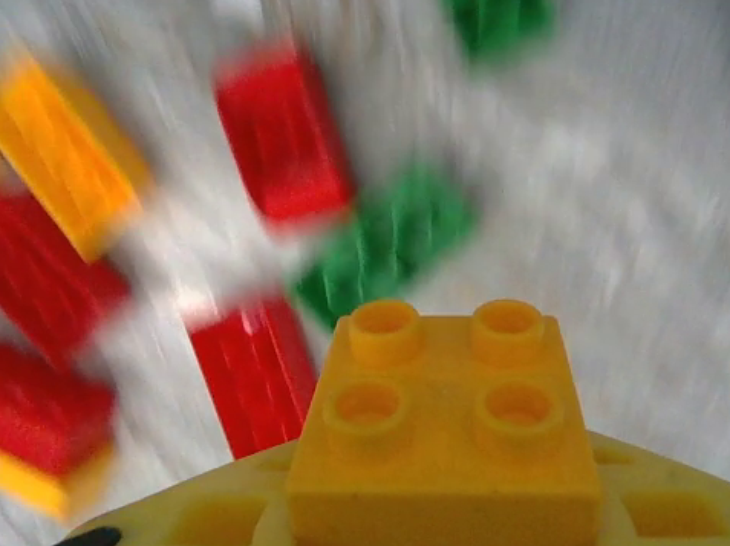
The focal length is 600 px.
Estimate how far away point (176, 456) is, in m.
0.245
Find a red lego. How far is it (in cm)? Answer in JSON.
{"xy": [251, 354], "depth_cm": 21.1}
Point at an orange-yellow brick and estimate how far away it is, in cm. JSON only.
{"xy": [443, 487], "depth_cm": 6.1}
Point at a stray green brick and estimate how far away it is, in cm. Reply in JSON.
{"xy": [409, 224], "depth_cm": 19.7}
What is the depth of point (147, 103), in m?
0.223
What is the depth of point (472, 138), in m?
0.209
